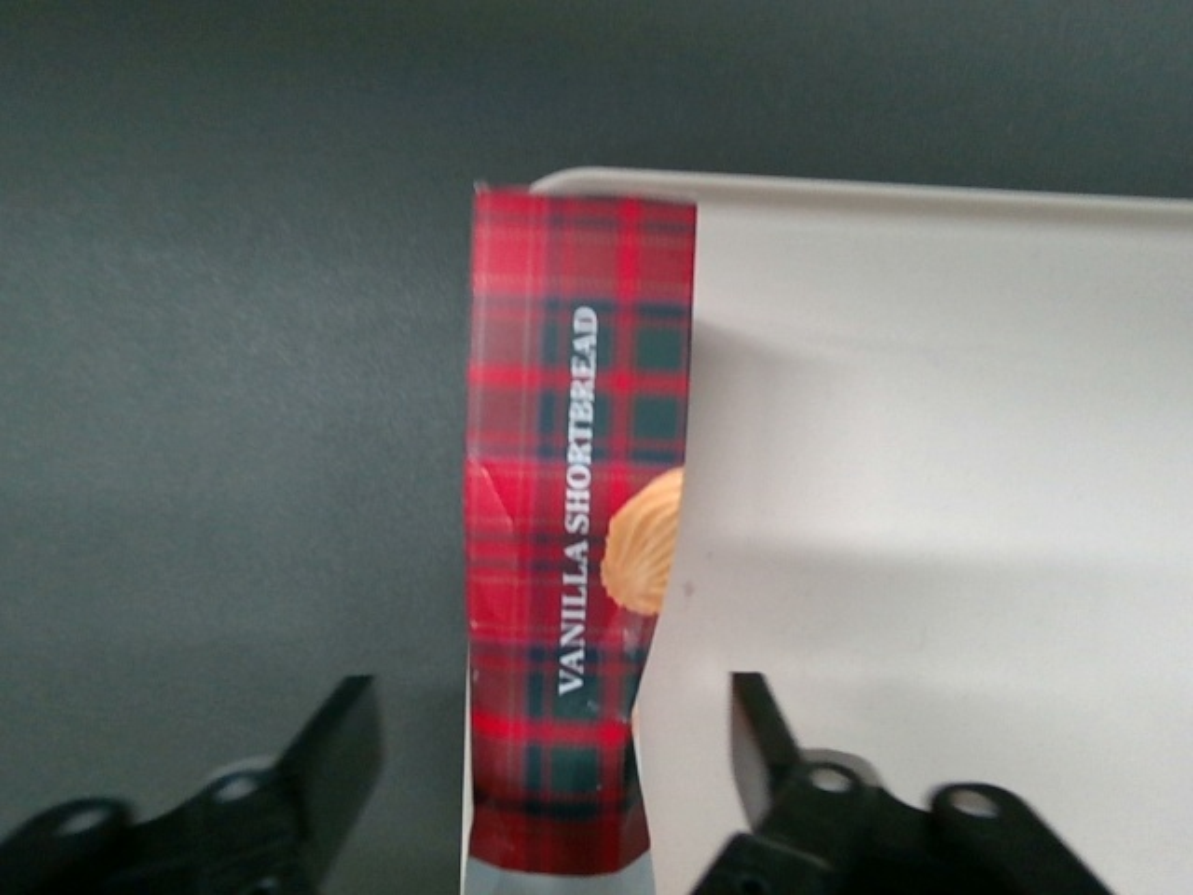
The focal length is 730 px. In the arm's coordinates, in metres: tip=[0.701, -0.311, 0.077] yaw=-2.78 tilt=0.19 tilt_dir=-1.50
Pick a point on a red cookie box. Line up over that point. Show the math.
Red cookie box: pixel (569, 560)
Where the gripper would land: (548, 688)
Offset right in the image ≈ 0.005 m
Offset up in the image ≈ 0.035 m
Image right, in the arm's axes = (cos(yaw), sin(yaw)) = (cos(-2.78), sin(-2.78)) = (-0.935, -0.354)
Image up, in the arm's axes = (-sin(yaw), cos(yaw)) = (0.354, -0.935)
Move = offset right * image right + offset up * image up = 0.005 * (-0.935, -0.354) + 0.035 * (0.354, -0.935) = (0.008, -0.034) m
Goal = tip + move = (0.701, -0.311) + (0.008, -0.034) = (0.709, -0.345) m
Length of the move = sqrt(0.008^2 + (-0.034)^2) = 0.035 m
Already lined up (within 0.02 m)? 0.035 >= 0.02, so no
